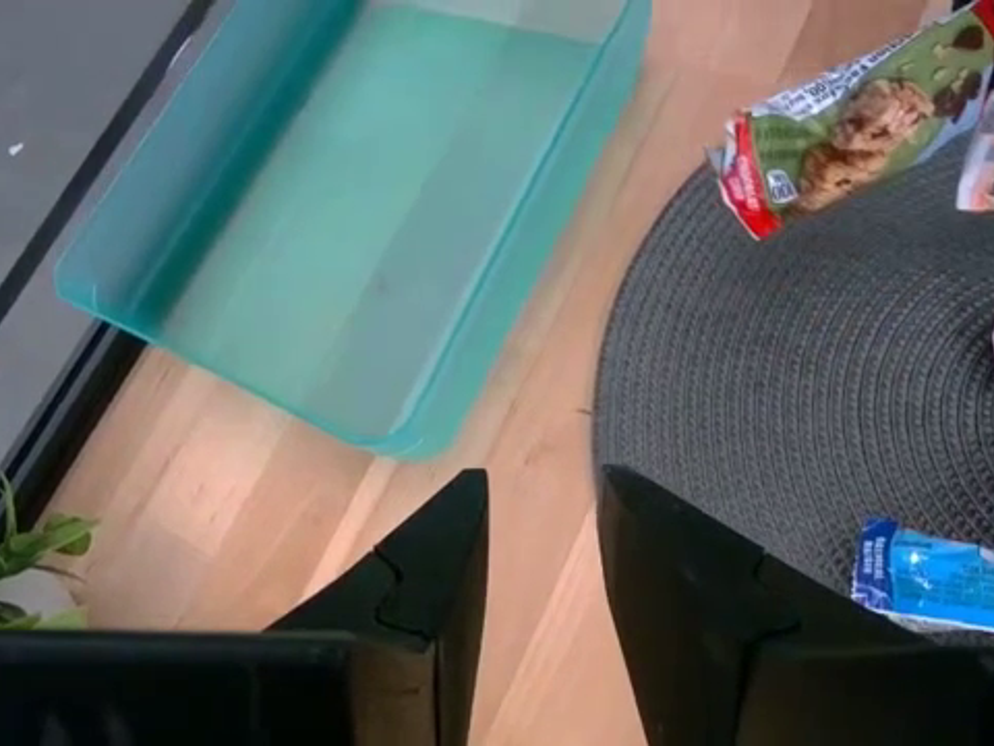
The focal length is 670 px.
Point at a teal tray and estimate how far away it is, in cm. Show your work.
Pixel: (313, 245)
Endpoints: (193, 68), (551, 247)
Apparent size = √((551 − 193)² + (247 − 68)²) = 400 px
Physical size ≈ 19.5 cm
Depth = focal length × physical size ÷ apparent size = 670 × 19.5 ÷ 400 = 32.7 cm
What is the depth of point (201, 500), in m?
0.312
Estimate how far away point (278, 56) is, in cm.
36.1
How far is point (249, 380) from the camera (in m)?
0.327
